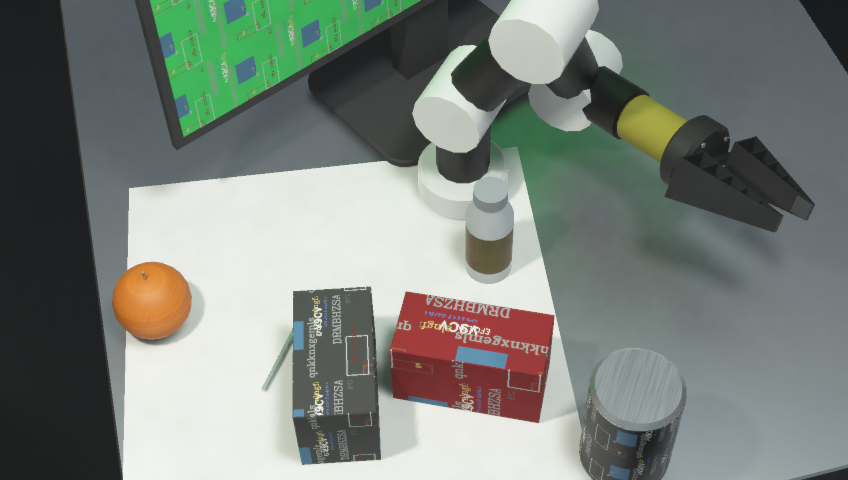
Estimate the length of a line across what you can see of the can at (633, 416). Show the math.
True size ≈ 7.2 cm
Opposite edges: (585, 409), (679, 423)
Apparent size = √((679 - 585)² + (423 - 409)²) = 95 px
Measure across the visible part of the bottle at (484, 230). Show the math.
True size ≈ 4.2 cm
Opposite edges: (465, 230), (513, 230)
Apparent size = 513 - 465 = 48 px
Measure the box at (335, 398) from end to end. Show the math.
True size ≈ 14.3 cm
Opposite edges: (330, 289), (338, 462)
Apparent size = √((338 - 330)² + (462 - 289)²) = 173 px
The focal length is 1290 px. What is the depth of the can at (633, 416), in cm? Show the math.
Distance from the camera = focal length · true size / apparent size = 1290 · 7.2 / 95 = 97.8 cm
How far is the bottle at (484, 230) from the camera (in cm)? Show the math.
Distance from the camera = focal length · true size / apparent size = 1290 · 4.2 / 48 = 112.9 cm
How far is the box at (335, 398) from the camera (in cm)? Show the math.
Distance from the camera = focal length · true size / apparent size = 1290 · 14.3 / 173 = 106.6 cm
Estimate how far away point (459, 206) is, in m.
1.205
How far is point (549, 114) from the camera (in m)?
1.203
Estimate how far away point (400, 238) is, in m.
1.212
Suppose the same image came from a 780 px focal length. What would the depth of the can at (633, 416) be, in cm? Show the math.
Distance from the camera = focal length · true size / apparent size = 780 · 7.2 / 95 = 59.1 cm
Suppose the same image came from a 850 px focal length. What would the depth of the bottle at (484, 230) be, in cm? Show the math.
Distance from the camera = focal length · true size / apparent size = 850 · 4.2 / 48 = 74.4 cm
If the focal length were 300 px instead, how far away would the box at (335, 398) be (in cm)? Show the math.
Distance from the camera = focal length · true size / apparent size = 300 · 14.3 / 173 = 24.8 cm
